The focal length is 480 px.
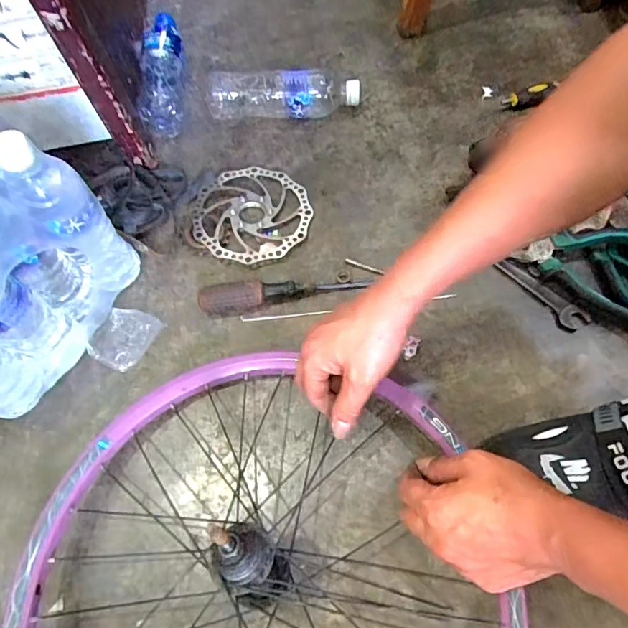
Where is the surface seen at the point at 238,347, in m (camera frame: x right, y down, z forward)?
(-0.088, 0.038, 0.556)

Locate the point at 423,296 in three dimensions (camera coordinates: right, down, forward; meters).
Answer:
(0.085, -0.013, 0.368)

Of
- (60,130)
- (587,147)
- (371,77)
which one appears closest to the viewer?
(587,147)

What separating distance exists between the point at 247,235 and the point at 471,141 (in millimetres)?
340

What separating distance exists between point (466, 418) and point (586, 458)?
0.400 ft

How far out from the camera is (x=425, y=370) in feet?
1.714

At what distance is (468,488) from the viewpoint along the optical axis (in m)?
0.350

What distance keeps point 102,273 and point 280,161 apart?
27.5cm

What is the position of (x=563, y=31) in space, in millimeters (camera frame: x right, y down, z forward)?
(385, -437, 730)

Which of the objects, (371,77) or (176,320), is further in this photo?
(371,77)

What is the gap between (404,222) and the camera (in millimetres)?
615

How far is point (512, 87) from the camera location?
27.53 inches

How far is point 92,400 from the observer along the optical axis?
53.8 cm

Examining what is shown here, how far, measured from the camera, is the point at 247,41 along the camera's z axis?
2.516ft

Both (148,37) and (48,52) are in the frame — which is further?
(148,37)

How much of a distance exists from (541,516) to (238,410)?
1.019 feet

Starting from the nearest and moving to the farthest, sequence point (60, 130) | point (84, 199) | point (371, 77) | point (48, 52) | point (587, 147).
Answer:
point (587, 147) < point (84, 199) < point (48, 52) < point (60, 130) < point (371, 77)

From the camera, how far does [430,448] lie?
48.7 centimetres

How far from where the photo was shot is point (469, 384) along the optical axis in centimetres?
51.0

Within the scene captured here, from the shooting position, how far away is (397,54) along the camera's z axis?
72.5 cm

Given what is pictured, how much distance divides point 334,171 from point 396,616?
1.701ft

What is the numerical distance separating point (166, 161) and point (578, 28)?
2.154ft

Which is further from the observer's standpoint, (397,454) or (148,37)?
(148,37)
